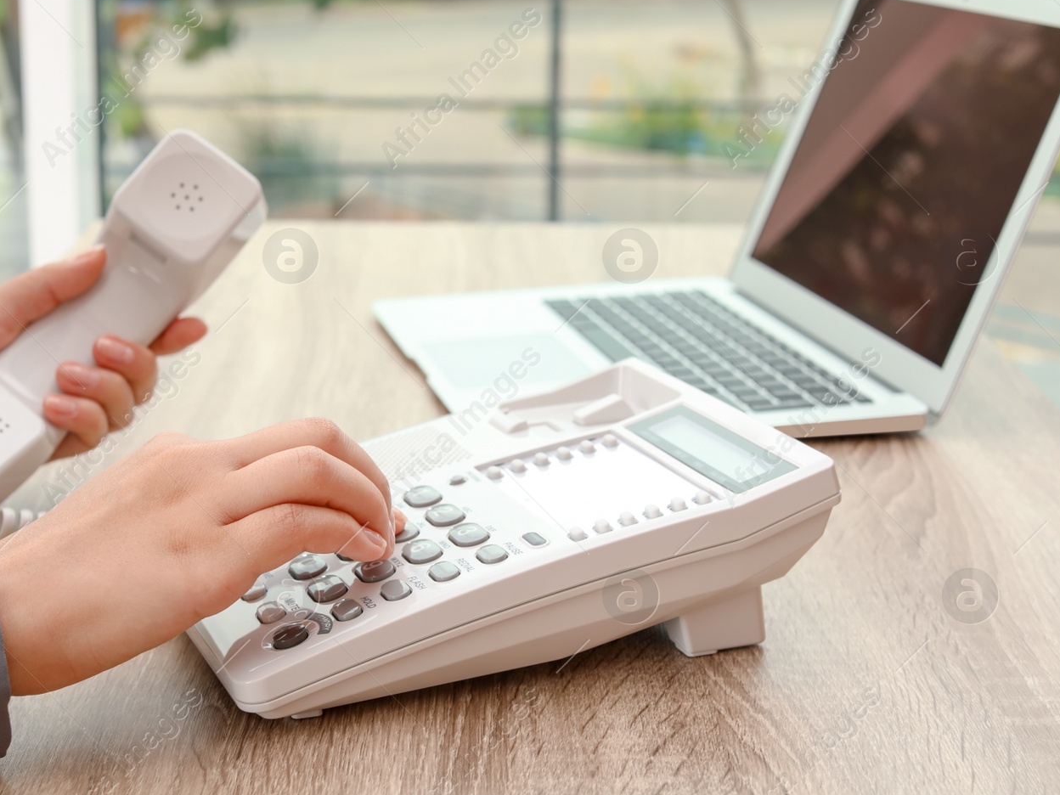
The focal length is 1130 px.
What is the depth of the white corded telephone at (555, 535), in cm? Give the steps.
Edge pixels: (195, 625), (826, 527)
True span parallel to the image plane ≈ 29.1 cm
Apparent span = sqrt((826 - 195)^2 + (625 - 527)^2) = 639 px
Distance from the camera = focal length * true span / apparent span = 1130 * 29.1 / 639 = 51.5 cm
